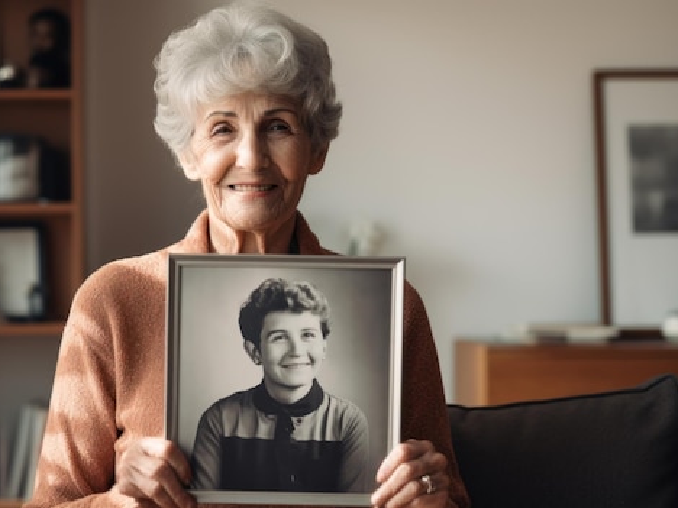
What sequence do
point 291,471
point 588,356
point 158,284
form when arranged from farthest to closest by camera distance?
point 588,356 → point 158,284 → point 291,471

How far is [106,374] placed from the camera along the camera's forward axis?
1.34m

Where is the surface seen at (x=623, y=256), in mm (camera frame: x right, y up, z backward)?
(1030, -10, -3865)

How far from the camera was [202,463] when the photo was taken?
115 cm

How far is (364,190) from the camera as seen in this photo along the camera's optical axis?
3.81 meters

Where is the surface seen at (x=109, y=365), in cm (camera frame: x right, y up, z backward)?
(-29, -14, -134)

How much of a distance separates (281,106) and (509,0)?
2754 millimetres

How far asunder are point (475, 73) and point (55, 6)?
1.50m

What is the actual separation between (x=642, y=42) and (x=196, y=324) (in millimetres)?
3164

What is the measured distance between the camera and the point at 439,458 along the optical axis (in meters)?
1.17

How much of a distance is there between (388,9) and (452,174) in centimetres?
64

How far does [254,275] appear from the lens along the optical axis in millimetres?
1178

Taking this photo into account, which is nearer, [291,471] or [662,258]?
[291,471]

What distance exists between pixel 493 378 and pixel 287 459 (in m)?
2.29

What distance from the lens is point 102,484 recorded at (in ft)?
4.38

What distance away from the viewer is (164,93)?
1.39 metres

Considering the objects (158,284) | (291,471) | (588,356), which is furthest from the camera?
(588,356)

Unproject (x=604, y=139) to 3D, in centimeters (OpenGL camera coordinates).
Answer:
(97, 42, -388)

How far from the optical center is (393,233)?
12.5 feet

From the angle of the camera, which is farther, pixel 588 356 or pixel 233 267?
pixel 588 356

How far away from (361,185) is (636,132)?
1.03m

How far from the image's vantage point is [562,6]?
3.91 metres

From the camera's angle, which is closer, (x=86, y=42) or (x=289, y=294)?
(x=289, y=294)
